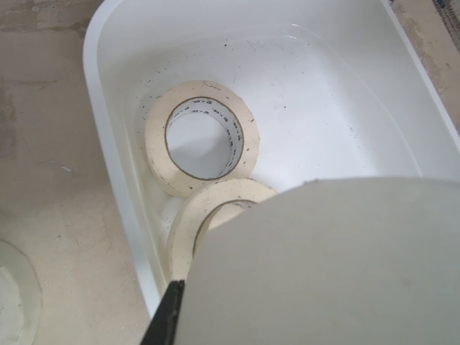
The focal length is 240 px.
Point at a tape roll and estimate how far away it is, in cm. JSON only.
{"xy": [196, 96], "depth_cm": 24.2}
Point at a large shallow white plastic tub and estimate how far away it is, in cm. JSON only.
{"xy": [285, 28], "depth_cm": 31.1}
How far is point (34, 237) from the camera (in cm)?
21.8
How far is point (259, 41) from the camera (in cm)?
31.0
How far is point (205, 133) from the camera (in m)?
0.275
